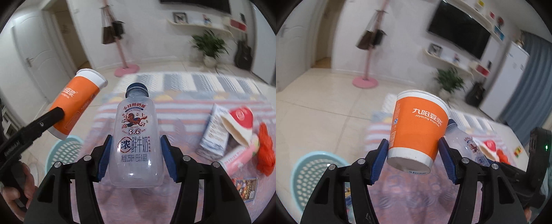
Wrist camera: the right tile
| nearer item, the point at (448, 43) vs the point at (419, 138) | The point at (419, 138) |
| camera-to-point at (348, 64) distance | 51.2 in |
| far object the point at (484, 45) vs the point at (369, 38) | The point at (484, 45) |
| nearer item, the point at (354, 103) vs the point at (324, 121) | The point at (324, 121) |
